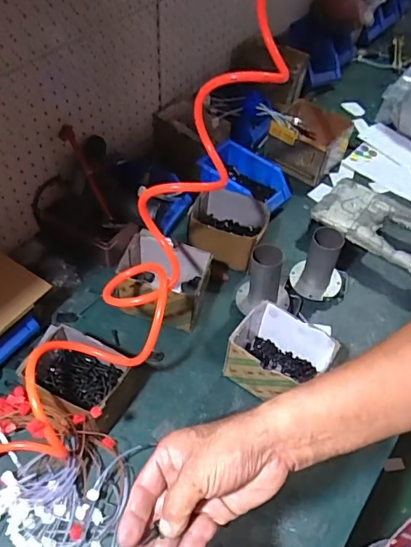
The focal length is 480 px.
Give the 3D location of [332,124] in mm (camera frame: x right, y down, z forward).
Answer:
(303, -351, 1174)

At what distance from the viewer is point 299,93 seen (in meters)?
1.272

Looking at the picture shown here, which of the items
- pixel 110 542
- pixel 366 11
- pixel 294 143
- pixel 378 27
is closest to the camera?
pixel 110 542

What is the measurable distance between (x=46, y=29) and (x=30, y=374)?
0.502 m

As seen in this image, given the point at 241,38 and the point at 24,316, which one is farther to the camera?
the point at 241,38

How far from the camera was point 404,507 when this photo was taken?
1.377 meters

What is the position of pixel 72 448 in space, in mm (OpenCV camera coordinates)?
(-185, 244, 646)

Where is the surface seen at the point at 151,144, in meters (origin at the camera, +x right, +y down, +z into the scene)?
(-0.119, -0.280, 1.077)

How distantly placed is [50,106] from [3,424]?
1.675ft

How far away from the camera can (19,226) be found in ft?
2.884

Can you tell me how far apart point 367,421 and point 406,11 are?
1842mm

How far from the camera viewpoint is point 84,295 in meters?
0.861

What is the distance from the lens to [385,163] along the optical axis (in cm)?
122.3

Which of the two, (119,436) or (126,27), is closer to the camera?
(119,436)

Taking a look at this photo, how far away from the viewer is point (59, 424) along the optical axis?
0.663 m

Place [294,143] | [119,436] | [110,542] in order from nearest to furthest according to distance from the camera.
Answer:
[110,542] < [119,436] < [294,143]

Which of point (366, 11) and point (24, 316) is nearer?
point (24, 316)

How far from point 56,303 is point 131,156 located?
1.188 feet

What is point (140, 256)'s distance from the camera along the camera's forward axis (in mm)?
828

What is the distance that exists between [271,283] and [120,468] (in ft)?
1.263

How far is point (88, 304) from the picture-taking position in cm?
84.1

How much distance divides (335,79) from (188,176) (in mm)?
568

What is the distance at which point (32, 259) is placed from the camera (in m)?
0.901
